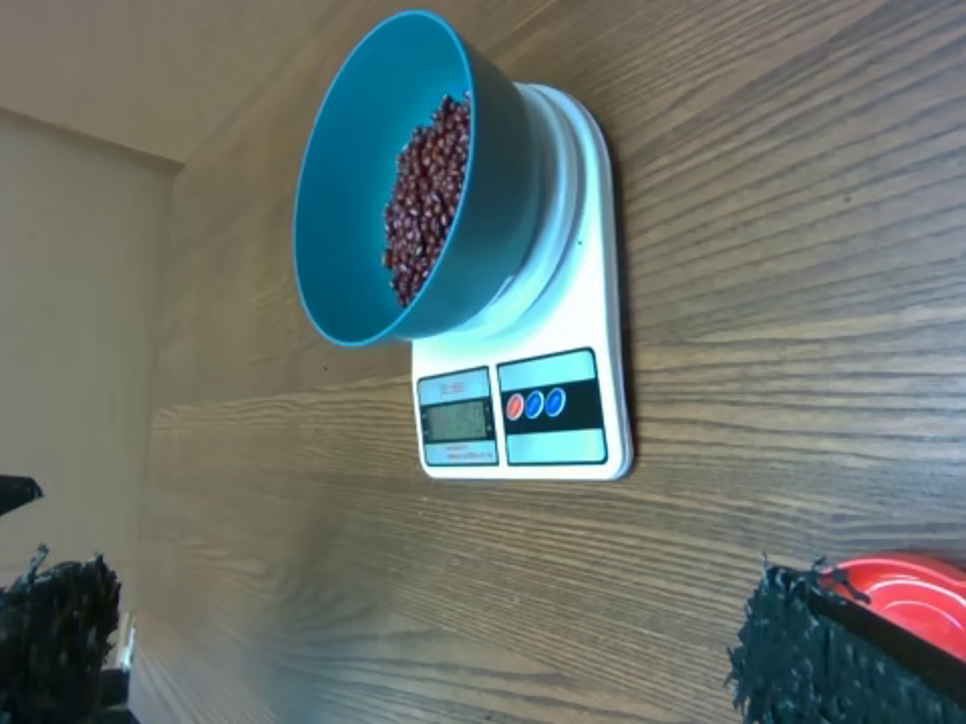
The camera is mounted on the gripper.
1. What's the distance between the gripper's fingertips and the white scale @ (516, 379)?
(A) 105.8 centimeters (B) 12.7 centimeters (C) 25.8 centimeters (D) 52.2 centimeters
C
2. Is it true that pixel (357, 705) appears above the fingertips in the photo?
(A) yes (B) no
B
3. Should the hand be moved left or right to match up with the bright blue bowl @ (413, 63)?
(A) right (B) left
B
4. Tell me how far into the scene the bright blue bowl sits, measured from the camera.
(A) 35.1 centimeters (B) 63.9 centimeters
A
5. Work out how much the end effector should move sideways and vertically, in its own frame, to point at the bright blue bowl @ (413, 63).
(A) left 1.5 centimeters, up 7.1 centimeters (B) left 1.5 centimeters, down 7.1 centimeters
A
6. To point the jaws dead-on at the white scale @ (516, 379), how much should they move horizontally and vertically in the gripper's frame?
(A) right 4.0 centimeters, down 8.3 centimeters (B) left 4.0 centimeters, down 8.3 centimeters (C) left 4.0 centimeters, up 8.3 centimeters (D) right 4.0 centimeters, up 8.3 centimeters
A
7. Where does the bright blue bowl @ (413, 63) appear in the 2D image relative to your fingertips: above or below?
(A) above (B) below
A
